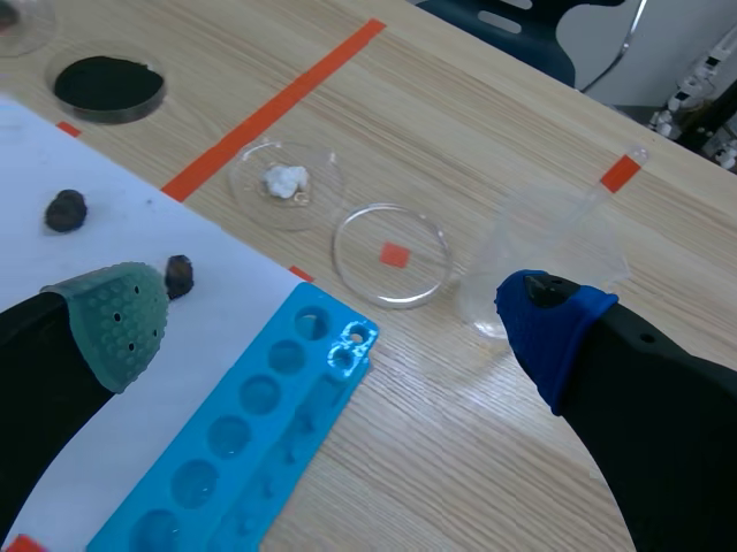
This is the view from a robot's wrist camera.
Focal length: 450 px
Find the distance between point (456,485) and the camera. Give it in m. Roughly is fine. -> roughly 0.28 m
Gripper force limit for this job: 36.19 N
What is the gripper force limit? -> The gripper force limit is 36.19 N.
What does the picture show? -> A gripper is held over a wooden table set with clear dishes, a blue holed rack, a clear container and dark lumps on a white sheet.
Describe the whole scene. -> Two dark gripper fingers, one with a green cover and one with a blue cover, reach over a light wooden table. On the table are a blue rack with round holes, clear round dishes, a clear container and a dropper-like tube with an orange band. Two dark lumps rest on a white sheet, and one dish holds black material while another holds a white clump.
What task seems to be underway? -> A tabletop lab-style handling task
Estimate the camera's range to the bright blue plastic test-tube rack at (253,437). Give it in m. Roughly is fine. -> roughly 0.20 m
What's the depth of point (617,29) in this frame? Give it in m. Roughly is fine. -> roughly 1.35 m
